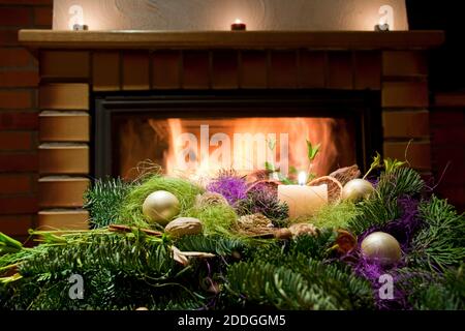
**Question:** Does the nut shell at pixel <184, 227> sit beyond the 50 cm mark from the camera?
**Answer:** yes

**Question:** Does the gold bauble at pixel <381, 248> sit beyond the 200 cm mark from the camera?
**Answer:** no

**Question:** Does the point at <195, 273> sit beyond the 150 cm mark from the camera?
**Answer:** no

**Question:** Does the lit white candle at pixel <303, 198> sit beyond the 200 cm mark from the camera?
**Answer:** no

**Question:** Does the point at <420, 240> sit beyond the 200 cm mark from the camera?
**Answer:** no

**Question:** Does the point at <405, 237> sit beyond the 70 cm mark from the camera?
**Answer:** yes

